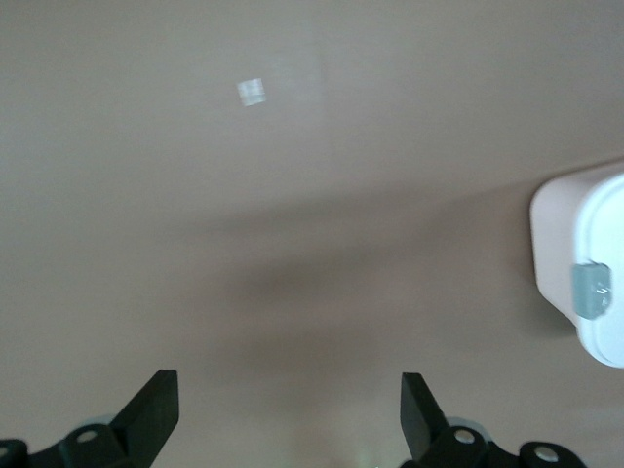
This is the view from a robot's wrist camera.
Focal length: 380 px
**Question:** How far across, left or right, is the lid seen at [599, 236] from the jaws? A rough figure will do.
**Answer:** 0.32 m to the right

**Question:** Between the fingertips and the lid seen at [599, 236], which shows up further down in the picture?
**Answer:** the fingertips

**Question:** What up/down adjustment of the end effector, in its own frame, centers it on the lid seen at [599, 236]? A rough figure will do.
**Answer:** 0.04 m up

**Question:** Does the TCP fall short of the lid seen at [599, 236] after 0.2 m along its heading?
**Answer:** yes

